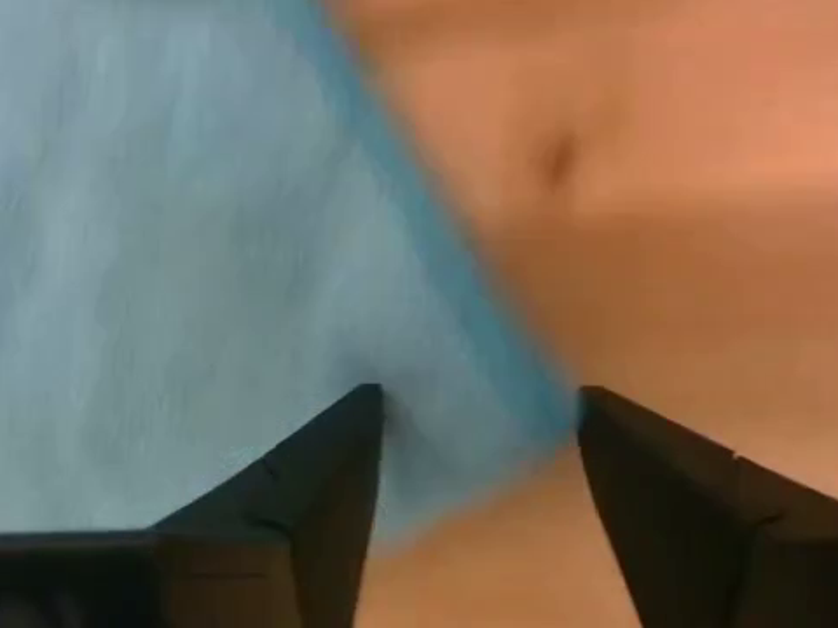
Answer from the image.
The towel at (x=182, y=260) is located 0.07 metres from the end effector's fingertips.
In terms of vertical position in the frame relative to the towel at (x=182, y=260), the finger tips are further down.
